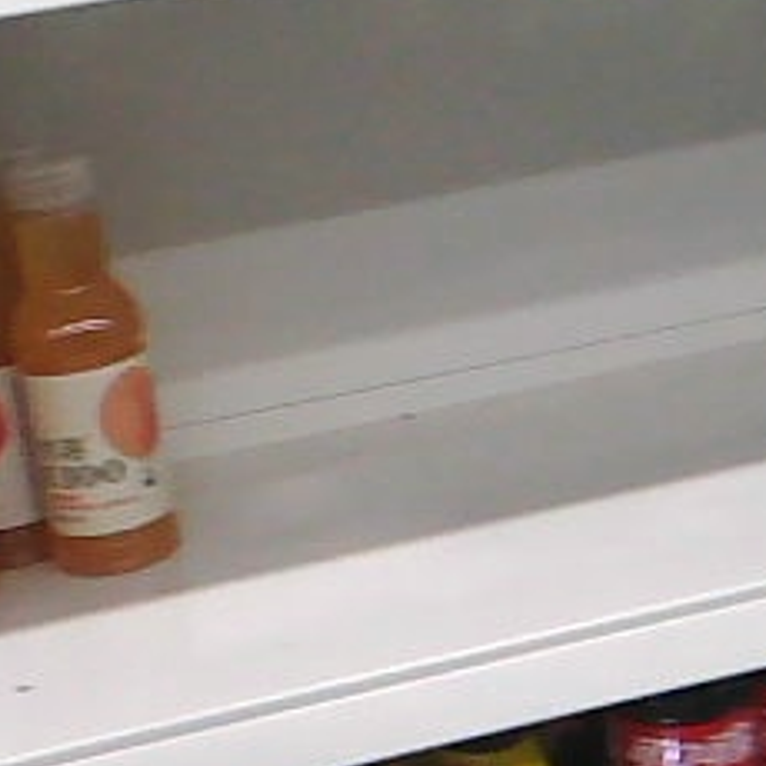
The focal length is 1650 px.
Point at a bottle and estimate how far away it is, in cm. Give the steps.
Position in the image: (71, 324)
Endpoints: (41, 159), (125, 570)
Span in pixels = √((125 − 41)² + (570 − 159)²) = 419 px
Physical span ≈ 19.8 cm
Distance from the camera = focal length × physical span ÷ span in pixels = 1650 × 19.8 ÷ 419 = 78.0 cm
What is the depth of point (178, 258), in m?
0.935
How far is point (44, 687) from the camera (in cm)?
70.3
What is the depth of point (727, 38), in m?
0.957
